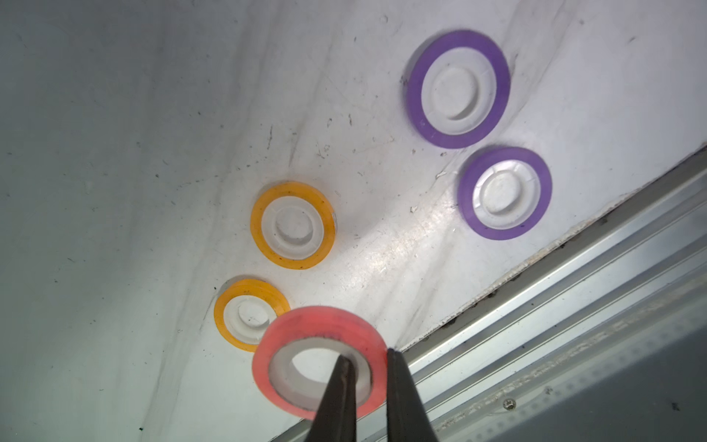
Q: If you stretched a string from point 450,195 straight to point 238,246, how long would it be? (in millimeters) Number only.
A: 141
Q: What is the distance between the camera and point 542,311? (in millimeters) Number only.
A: 178
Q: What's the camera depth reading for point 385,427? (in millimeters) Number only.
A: 220
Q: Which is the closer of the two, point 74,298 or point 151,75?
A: point 151,75
